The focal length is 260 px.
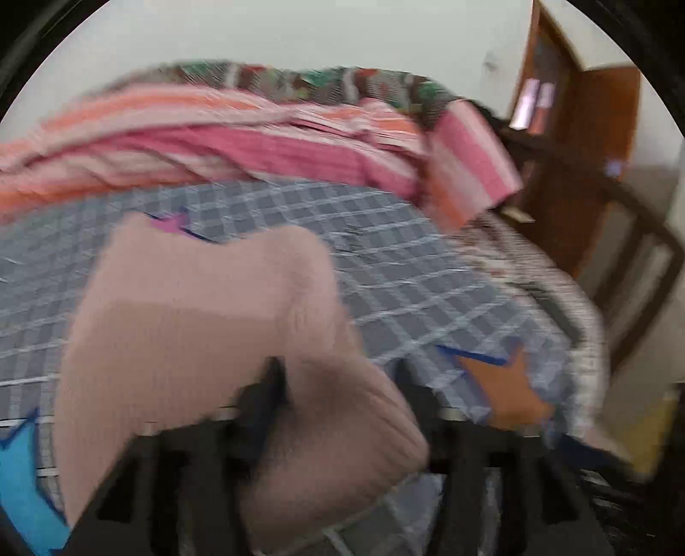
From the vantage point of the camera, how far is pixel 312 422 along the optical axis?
0.09 meters

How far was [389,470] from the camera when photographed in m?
0.07

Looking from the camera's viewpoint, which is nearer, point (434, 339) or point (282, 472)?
point (282, 472)

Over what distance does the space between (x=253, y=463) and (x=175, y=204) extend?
1.211ft

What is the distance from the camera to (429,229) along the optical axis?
414 millimetres

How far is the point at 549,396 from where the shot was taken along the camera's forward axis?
0.705 feet

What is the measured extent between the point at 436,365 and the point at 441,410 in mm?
126

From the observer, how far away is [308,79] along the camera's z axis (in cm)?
43.5

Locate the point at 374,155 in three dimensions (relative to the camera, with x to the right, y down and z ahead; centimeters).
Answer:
(6.9, -26.9, 44.5)

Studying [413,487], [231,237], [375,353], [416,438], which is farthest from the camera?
[231,237]

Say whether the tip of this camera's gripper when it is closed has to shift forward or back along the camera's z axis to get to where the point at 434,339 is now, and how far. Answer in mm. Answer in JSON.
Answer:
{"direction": "forward", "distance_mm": 94}

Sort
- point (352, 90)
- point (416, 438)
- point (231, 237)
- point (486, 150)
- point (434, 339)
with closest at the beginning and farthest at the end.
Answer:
point (416, 438) < point (434, 339) < point (231, 237) < point (486, 150) < point (352, 90)

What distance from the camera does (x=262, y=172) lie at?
0.39 meters

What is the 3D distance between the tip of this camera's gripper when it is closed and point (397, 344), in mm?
92

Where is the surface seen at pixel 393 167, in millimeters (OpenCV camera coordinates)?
(110, -260, 473)

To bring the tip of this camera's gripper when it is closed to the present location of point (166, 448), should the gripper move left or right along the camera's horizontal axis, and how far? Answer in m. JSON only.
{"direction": "left", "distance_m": 0.054}

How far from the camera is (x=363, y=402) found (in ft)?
0.27

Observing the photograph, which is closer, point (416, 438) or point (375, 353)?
point (416, 438)

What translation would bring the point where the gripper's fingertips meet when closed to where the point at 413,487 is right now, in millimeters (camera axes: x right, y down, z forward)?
(49, 90, 3)

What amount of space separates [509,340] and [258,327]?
25.4 centimetres

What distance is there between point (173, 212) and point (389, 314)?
1.035 ft

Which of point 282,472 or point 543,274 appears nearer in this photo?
point 282,472

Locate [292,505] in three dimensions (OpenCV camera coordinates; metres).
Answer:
(-0.015, 0.067, 0.064)

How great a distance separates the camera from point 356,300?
0.25 metres

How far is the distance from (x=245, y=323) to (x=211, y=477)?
4.24 inches

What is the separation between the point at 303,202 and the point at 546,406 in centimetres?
42.9

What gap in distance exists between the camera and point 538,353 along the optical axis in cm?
24.1
